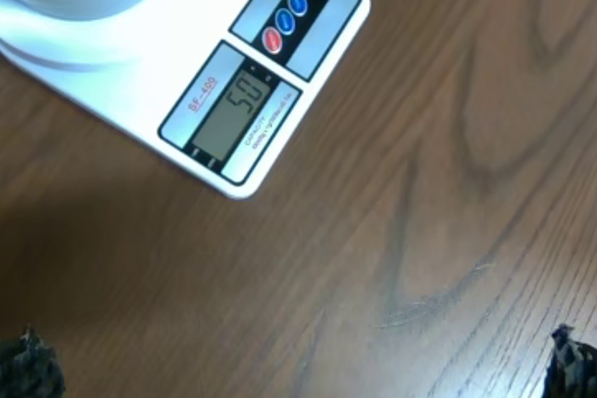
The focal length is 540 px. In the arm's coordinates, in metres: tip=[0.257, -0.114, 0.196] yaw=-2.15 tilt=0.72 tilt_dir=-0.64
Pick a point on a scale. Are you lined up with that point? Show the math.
Scale: pixel (200, 68)
Going straight down, the gripper lands at: (282, 341)
Error right in the picture: about -0.051 m
Error up in the picture: about 0.147 m
Picture right, in the arm's axes = (cos(yaw), sin(yaw)) = (cos(-2.15), sin(-2.15)) = (-0.547, -0.837)
Picture up, in the arm's axes = (-sin(yaw), cos(yaw)) = (0.837, -0.547)
Move = error right * picture right + error up * picture up = -0.051 * (-0.547, -0.837) + 0.147 * (0.837, -0.547) = (0.151, -0.038) m
Goal = tip + move = (0.257, -0.114) + (0.151, -0.038) = (0.408, -0.152) m
Distance to move = sqrt(0.151^2 + (-0.038)^2) = 0.156 m
Lined up (within 0.02 m)? 0.156 >= 0.02, so no
